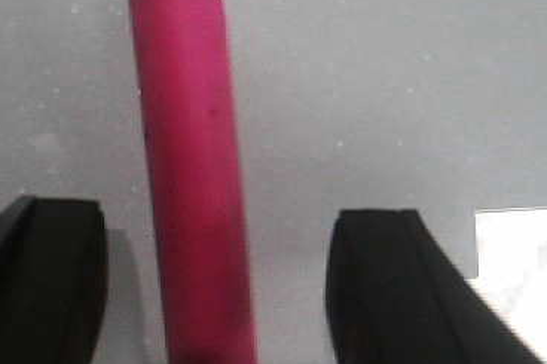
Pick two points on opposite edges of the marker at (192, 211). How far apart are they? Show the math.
Real size ~ 1.5 cm
Endpoints: (153, 215), (243, 206)
Apparent size = sqrt((243 - 153)**2 + (215 - 206)**2) = 90 px
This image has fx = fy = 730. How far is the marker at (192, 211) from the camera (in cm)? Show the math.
Depth = focal length * real size / apparent size = 730 * 1.5 / 90 = 12.2 cm
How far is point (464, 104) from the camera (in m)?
0.14
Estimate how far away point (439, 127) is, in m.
0.14
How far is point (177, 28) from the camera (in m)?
0.12
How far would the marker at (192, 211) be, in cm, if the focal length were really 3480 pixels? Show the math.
Depth = focal length * real size / apparent size = 3480 * 1.5 / 90 = 58.0 cm
